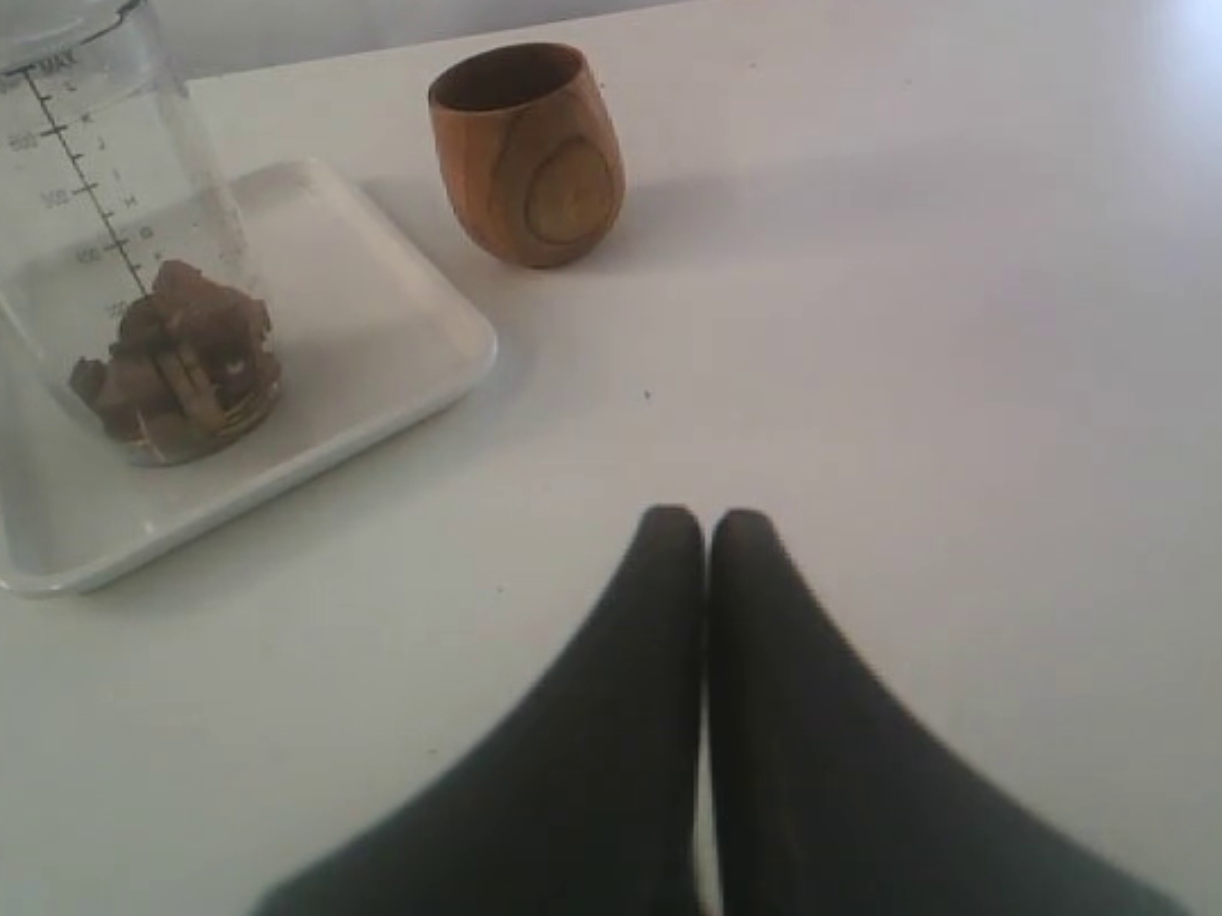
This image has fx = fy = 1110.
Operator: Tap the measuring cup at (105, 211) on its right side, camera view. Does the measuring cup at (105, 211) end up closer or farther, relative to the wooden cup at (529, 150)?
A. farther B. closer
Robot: A. farther
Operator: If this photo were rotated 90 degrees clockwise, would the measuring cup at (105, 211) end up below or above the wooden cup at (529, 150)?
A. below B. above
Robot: B. above
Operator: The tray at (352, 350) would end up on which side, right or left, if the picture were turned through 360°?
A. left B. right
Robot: A. left
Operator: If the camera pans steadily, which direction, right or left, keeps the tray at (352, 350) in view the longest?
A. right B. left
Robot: B. left
